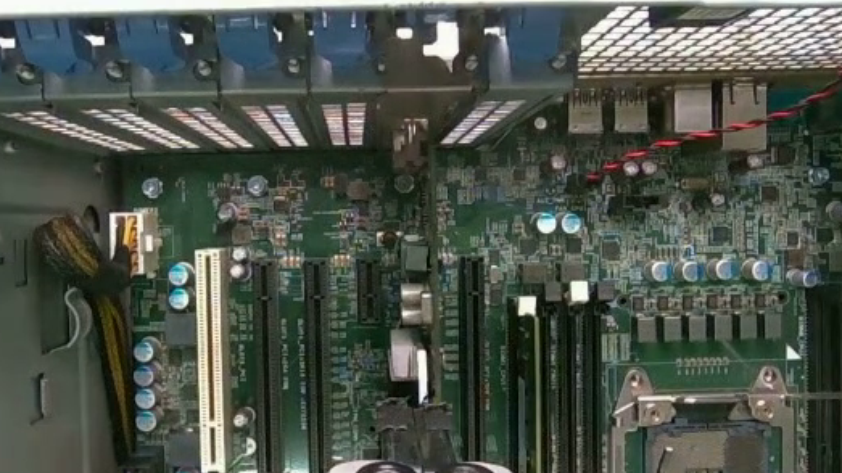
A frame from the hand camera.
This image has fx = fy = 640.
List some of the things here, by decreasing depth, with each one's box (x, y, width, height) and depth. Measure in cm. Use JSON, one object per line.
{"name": "blue silver capacitor", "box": [560, 212, 23, 23], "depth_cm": 25.0}
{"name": "black memory slot", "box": [253, 259, 32, 214], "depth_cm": 24.9}
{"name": "blue silver capacitor", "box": [707, 257, 29, 25], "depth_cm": 24.9}
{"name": "blue silver capacitor", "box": [533, 212, 24, 23], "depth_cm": 24.8}
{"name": "black expansion slot", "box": [356, 259, 26, 66], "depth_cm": 24.8}
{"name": "blue silver capacitor", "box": [132, 336, 31, 28], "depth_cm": 24.6}
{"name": "blue silver capacitor", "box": [167, 262, 26, 26], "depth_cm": 24.6}
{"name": "black memory slot", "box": [459, 257, 27, 205], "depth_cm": 24.6}
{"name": "blue silver capacitor", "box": [167, 288, 25, 24], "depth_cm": 24.6}
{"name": "blue silver capacitor", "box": [134, 388, 24, 22], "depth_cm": 24.5}
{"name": "white expansion slot", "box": [195, 249, 35, 224], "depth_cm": 23.8}
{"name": "black cable bundle", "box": [34, 216, 101, 249], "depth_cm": 18.3}
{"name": "blue plastic clip", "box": [216, 14, 63, 58], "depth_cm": 13.3}
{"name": "blue plastic clip", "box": [114, 16, 73, 56], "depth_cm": 13.3}
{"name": "blue plastic clip", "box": [16, 19, 77, 57], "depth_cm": 13.2}

